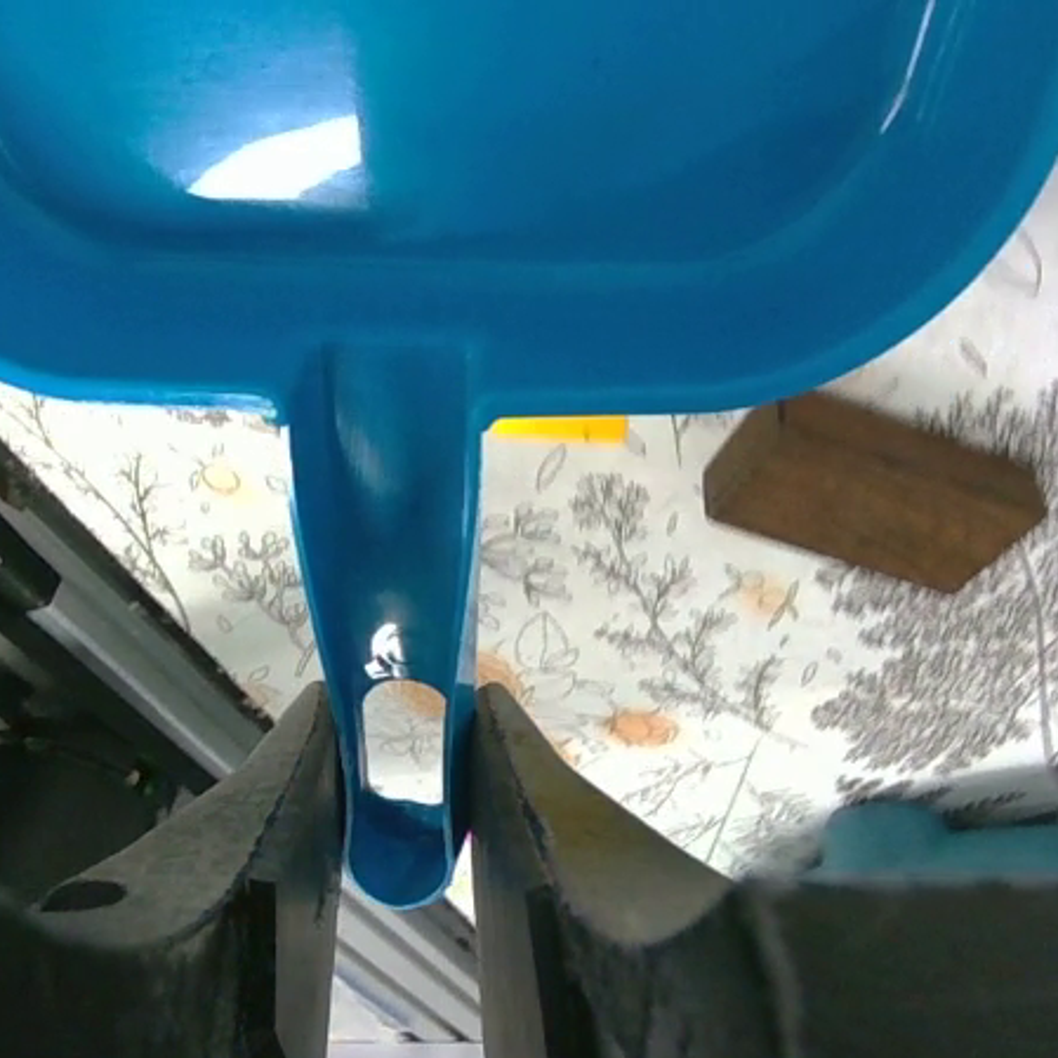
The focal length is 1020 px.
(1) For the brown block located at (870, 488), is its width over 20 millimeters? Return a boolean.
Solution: true
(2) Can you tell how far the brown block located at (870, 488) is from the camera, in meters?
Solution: 0.200 meters
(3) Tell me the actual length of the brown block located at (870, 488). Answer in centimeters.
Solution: 6.3 centimeters
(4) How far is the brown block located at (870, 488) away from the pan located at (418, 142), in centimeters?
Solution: 13.1 centimeters
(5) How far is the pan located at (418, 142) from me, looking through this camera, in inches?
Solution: 4.3 inches
